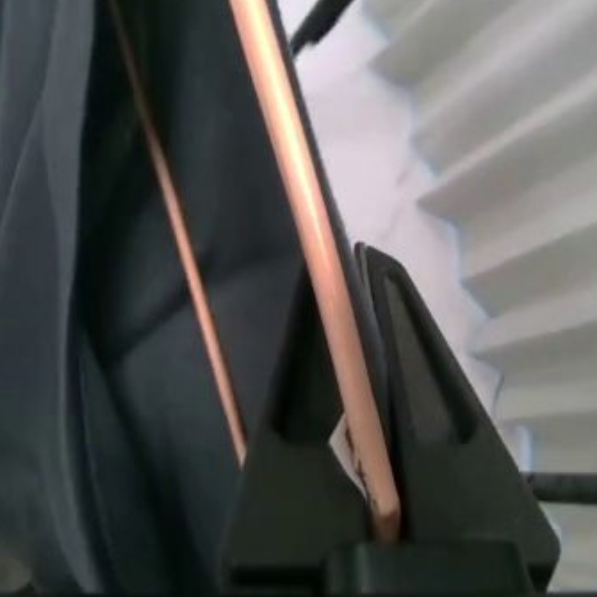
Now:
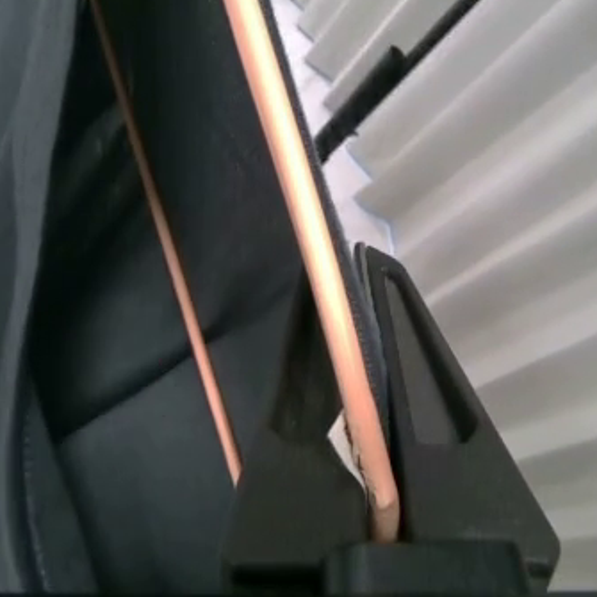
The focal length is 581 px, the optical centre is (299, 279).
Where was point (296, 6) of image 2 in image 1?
out of view
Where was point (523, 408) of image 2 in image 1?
[546, 285]
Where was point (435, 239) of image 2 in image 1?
[456, 109]
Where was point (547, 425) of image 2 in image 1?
[571, 301]
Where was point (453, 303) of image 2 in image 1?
[473, 178]
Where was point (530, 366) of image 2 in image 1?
[555, 241]
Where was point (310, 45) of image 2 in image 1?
out of view
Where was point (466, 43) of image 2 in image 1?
out of view
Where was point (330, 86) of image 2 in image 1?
out of view
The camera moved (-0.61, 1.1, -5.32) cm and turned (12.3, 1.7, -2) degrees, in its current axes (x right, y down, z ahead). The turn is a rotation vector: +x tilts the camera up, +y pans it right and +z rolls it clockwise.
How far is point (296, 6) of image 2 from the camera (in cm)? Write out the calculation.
Match in image 1: out of view, so can't triangulate
Depth by eye ≈ 201.9 cm
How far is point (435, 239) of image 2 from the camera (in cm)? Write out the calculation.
Match in image 1: (456, 109)
Lens distortion: small
Corrected for the turn = (456, 109) rotated by (-12.3, -1.7, 2) degrees = (436, 244)
Disparity in y = 244 − 239 = 5 px, too small to triangulate
Depth by eye ≈ 157.3 cm
